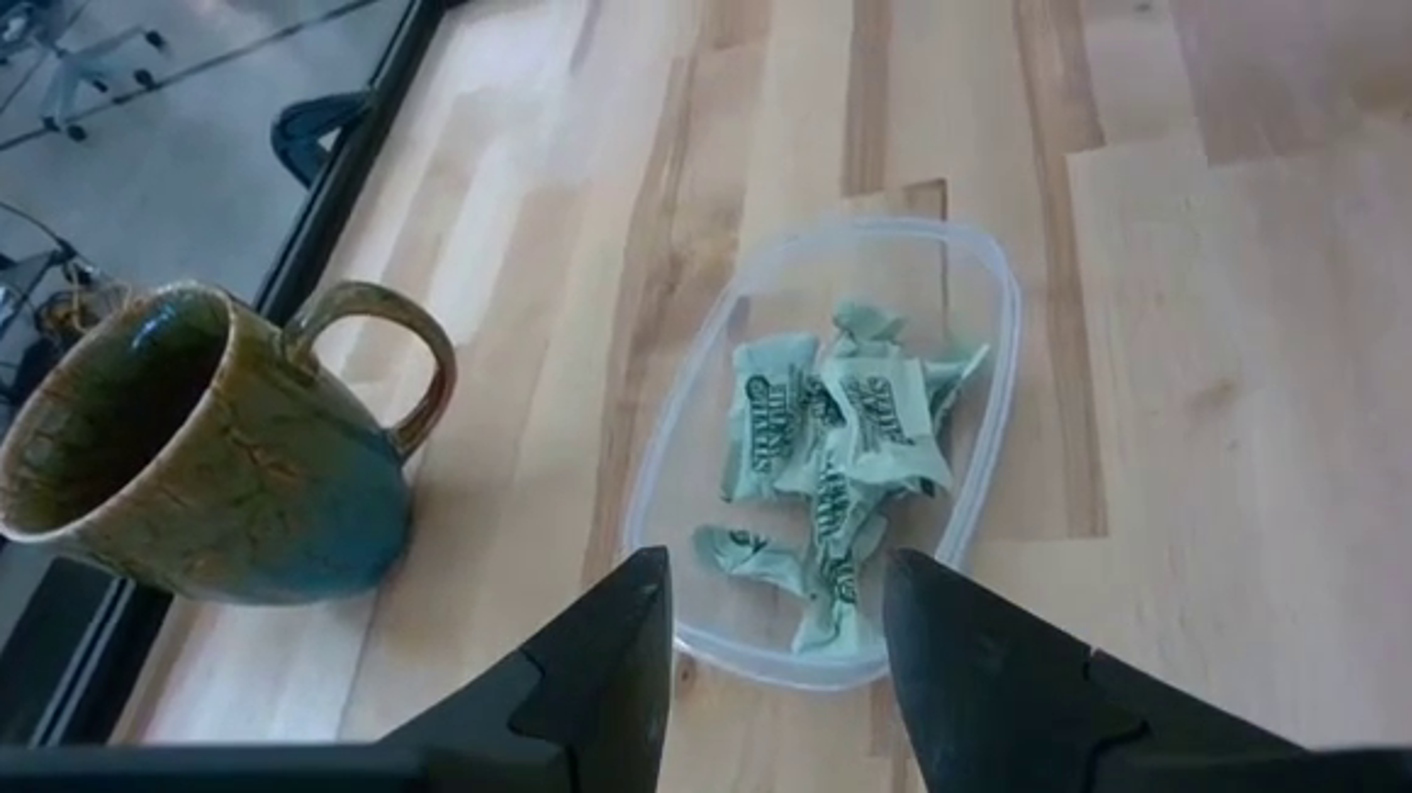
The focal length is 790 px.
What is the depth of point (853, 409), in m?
0.238
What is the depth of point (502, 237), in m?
0.412
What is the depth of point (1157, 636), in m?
0.208
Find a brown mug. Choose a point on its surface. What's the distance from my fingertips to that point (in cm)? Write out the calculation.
Where the fingertips would meet: pixel (781, 583), depth ≈ 11.0 cm
Brown mug: pixel (200, 463), depth ≈ 23.8 cm
Ahead = object depth − fingertip depth = 23.8 − 11.0 = 12.8 cm
Right of the fingertips ≈ -16.5 cm
Down from the fingertips ≈ -1.4 cm
Distance = √(ahead² + right² + down²) = √(12.8² + (-16.5)² + (-1.4)²) = 20.9 cm
